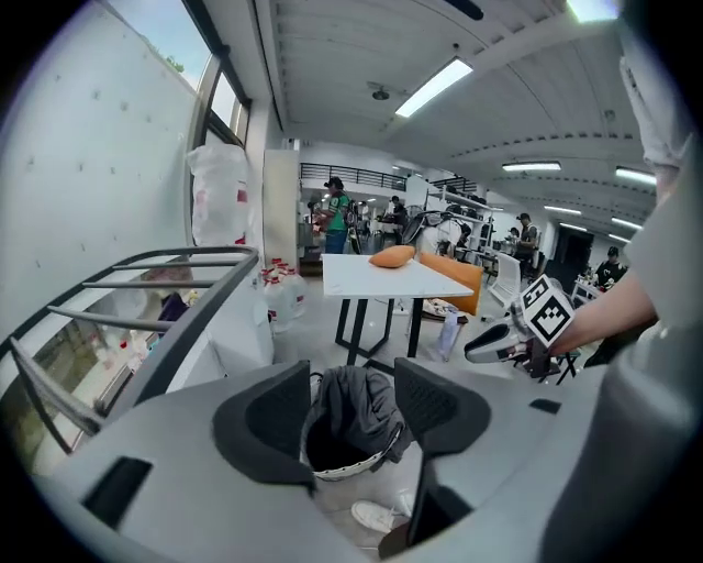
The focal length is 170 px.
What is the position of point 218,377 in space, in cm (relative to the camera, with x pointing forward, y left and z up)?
(72.0, 77.9, -56.4)

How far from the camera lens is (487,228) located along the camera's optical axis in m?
4.15

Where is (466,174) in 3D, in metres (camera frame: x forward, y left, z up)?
(3.779, -3.302, 3.091)

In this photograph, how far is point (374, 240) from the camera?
4897 mm

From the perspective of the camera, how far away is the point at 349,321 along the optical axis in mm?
1676

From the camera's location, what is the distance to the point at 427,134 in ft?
8.53

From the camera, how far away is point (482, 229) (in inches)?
164.77

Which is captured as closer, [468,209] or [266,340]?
[266,340]

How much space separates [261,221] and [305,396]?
86.88 inches

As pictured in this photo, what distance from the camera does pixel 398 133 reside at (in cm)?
272.4

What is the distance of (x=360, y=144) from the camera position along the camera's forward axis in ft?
10.43

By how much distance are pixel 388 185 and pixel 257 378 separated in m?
6.30

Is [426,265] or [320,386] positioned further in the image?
[426,265]

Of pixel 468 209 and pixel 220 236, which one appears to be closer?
pixel 220 236

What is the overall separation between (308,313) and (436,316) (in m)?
1.27

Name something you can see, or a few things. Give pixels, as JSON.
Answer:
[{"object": "basket", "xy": [349, 467]}]

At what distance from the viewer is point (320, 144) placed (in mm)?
5059

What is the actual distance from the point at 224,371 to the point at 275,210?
5.776 feet
